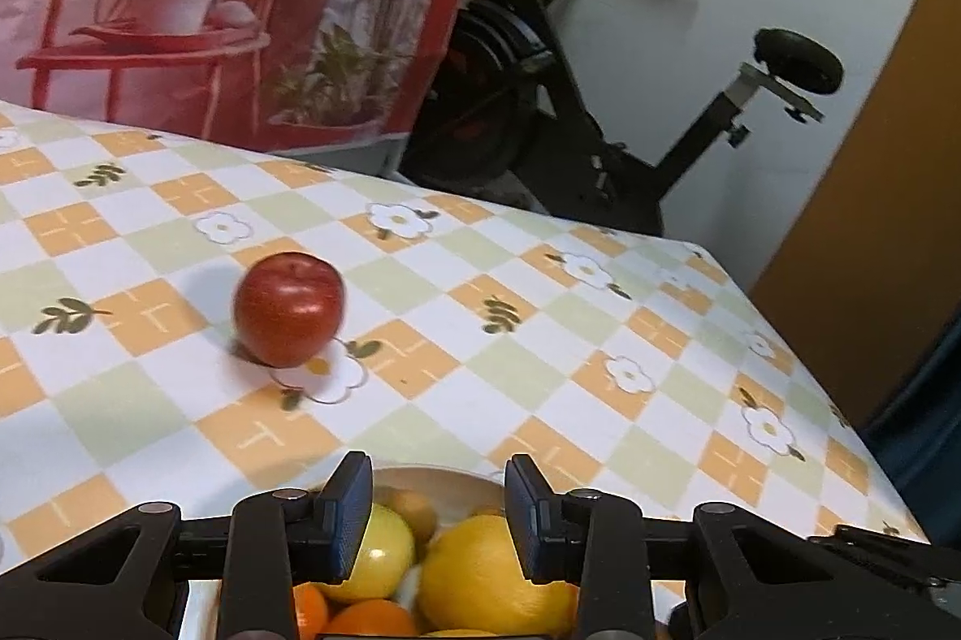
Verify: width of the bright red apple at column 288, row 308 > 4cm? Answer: Yes.
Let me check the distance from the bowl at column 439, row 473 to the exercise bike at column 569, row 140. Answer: 120.6cm.
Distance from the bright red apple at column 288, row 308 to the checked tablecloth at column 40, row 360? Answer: 14.4cm.
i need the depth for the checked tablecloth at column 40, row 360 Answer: 27.9cm.
